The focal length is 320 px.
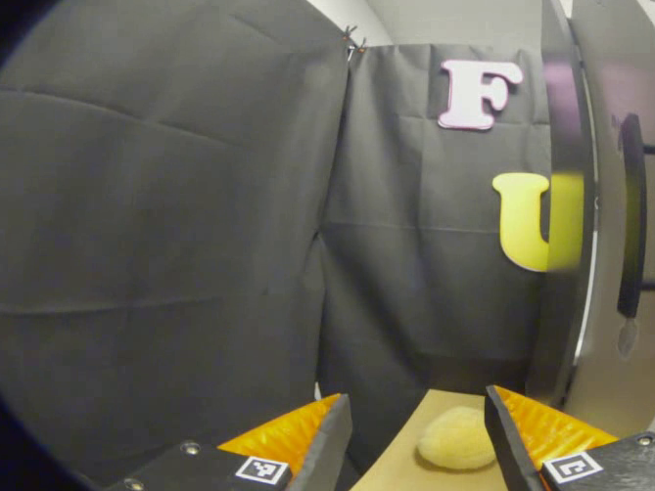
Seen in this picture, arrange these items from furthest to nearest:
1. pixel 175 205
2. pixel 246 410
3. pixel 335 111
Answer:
pixel 335 111 → pixel 246 410 → pixel 175 205

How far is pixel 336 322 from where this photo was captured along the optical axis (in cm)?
103.2

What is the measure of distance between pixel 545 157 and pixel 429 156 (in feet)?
1.264

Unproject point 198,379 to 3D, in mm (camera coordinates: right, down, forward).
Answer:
(-339, 357, 659)

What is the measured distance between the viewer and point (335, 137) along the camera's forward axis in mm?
1081

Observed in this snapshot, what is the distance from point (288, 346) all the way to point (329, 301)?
23.1 cm

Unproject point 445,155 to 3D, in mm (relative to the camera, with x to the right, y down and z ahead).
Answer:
(367, -334, 912)

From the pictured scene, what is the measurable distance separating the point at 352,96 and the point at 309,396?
48.59 inches

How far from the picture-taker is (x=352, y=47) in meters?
1.118

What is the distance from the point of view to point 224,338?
29.12 inches

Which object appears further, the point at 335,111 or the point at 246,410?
the point at 335,111

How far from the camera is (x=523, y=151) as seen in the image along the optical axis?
805 millimetres

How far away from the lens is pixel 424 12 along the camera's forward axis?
178.6 cm

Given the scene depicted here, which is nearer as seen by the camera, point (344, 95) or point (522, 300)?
point (522, 300)

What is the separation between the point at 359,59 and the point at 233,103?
0.681 m

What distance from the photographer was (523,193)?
2.540 ft

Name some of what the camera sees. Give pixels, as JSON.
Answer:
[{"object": "long black handle", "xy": [631, 218]}]

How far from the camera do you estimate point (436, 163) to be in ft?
3.025
